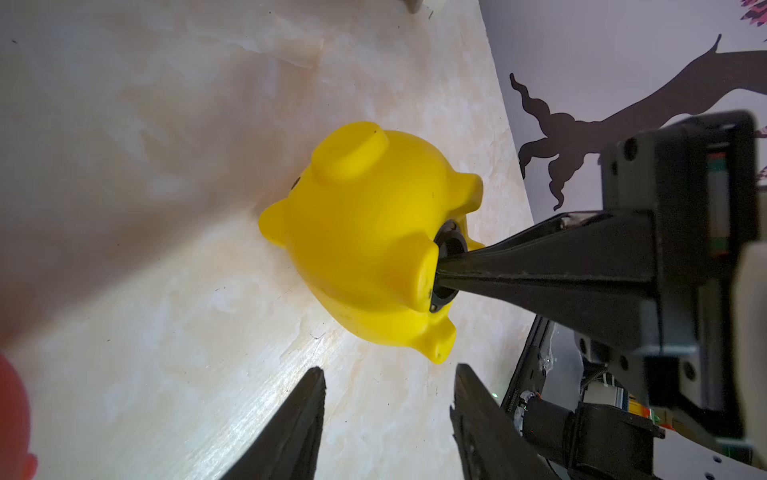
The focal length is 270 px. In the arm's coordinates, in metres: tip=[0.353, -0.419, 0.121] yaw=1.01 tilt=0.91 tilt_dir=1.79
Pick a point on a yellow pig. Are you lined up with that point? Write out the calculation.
Yellow pig: at (364, 233)
Going straight down, the gripper lands at: (276, 329)
Gap right in the image ≈ -0.001 m
Gap up in the image ≈ 0.050 m
Image right, in the arm's axes = (cos(yaw), sin(yaw)) = (cos(1.01), sin(1.01)) = (0.532, 0.847)
Image up, in the arm's axes = (-sin(yaw), cos(yaw)) = (-0.847, 0.532)
Move = gap right × image right + gap up × image up = -0.001 × (0.532, 0.847) + 0.050 × (-0.847, 0.532) = (-0.043, 0.026) m
Target = tip + move = (0.353, -0.419) + (-0.043, 0.026) = (0.310, -0.393) m
Length of the move = √((-0.043)² + 0.026²) = 0.050 m
Lined up (within 0.02 m)? 0.050 ≥ 0.02, so no
